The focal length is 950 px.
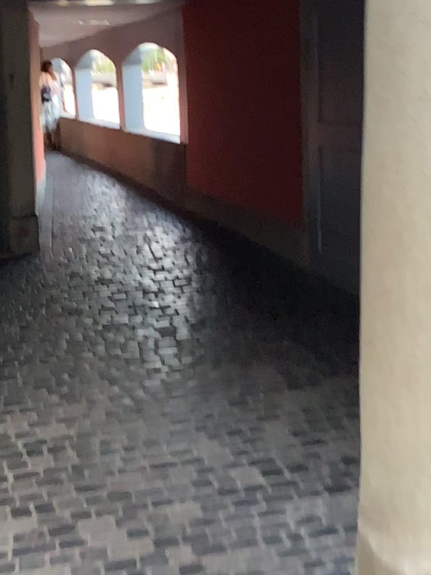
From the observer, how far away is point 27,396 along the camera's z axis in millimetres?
4266

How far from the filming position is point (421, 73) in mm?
1883

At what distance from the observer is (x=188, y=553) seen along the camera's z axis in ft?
9.66

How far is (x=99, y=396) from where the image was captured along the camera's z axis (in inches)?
167

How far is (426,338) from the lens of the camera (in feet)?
6.53

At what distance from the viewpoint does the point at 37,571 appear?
2.85 m

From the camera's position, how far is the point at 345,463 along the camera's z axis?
3.55m

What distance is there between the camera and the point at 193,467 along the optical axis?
3.51 meters

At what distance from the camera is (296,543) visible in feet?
9.83
